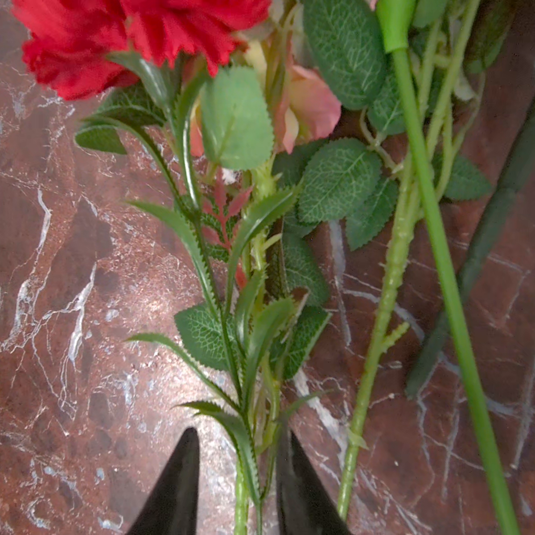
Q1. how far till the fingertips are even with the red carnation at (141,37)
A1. 2.6 cm.

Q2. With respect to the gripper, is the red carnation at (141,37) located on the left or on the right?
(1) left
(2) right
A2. (1)

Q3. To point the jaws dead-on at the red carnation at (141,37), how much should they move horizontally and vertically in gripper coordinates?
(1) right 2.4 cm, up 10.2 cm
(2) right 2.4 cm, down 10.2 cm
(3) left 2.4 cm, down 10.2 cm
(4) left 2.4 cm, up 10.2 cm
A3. (4)

